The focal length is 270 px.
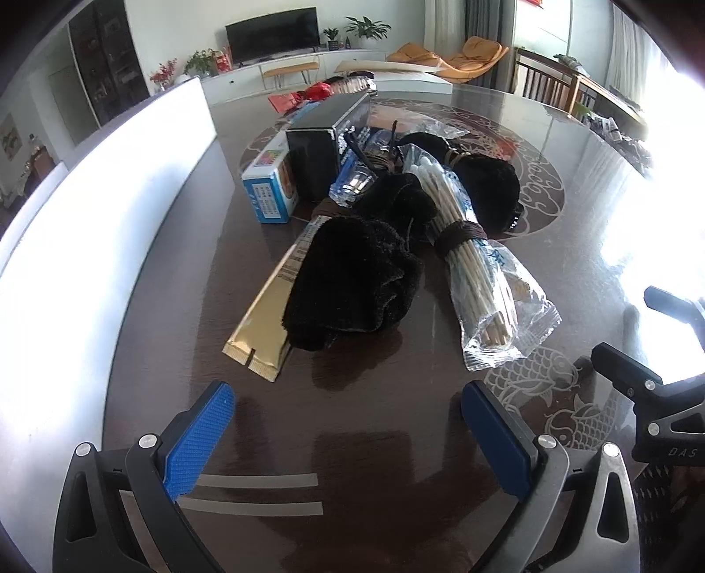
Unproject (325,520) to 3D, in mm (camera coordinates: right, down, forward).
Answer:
(-9, 95, 95)

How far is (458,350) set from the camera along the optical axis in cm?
13.3

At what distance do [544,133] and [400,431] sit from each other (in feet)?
1.727

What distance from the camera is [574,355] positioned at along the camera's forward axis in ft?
0.402

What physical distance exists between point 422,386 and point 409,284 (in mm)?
50

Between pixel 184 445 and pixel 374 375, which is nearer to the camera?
pixel 184 445

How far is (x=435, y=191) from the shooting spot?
14.6 centimetres

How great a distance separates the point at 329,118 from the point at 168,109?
193 mm

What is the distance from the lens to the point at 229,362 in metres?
0.137

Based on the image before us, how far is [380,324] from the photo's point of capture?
4.39 inches

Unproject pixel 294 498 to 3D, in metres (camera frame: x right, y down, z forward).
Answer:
(-0.023, 0.087, 0.101)

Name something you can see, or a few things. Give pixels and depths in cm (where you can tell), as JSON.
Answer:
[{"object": "black box", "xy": [316, 144], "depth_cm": 15.3}, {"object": "tall white panel", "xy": [87, 228]}, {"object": "blue-and-white box", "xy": [272, 188], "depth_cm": 16.0}, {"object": "black fuzzy cloth", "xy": [353, 282], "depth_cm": 10.8}, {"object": "gold packet", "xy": [265, 327], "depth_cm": 14.4}]

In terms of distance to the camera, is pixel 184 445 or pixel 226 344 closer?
pixel 184 445

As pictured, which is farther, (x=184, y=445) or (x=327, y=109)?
(x=327, y=109)

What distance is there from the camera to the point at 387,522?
93mm

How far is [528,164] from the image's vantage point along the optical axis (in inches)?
9.26

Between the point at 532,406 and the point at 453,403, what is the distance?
4.8cm

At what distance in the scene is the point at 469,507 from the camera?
9.1cm
